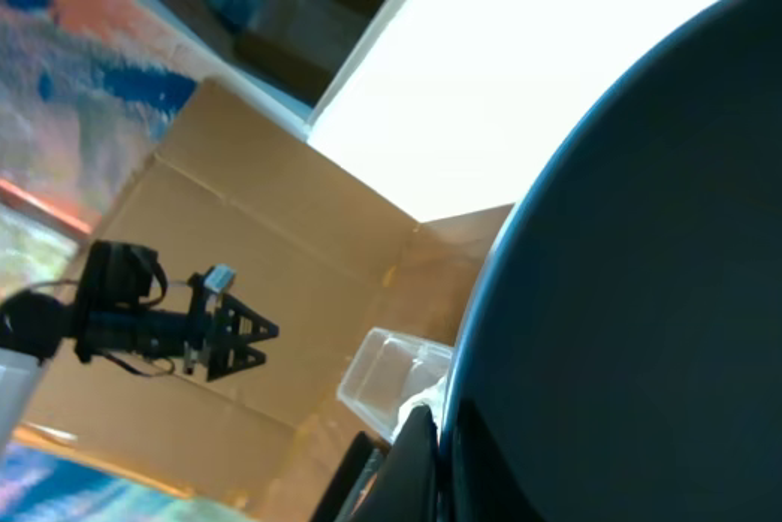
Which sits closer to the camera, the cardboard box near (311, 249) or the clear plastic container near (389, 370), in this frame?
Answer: the clear plastic container
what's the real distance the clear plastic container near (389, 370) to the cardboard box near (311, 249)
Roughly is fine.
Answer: about 455 mm
